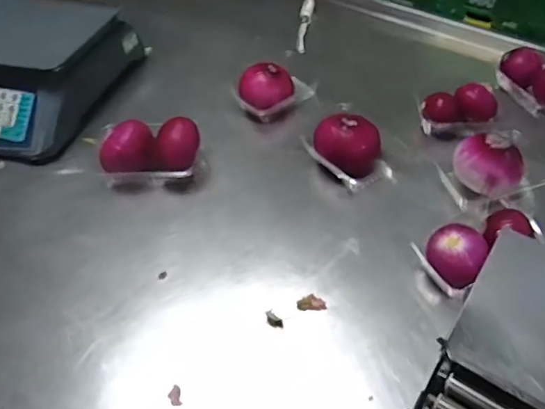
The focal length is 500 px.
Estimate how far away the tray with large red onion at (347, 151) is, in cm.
85.7
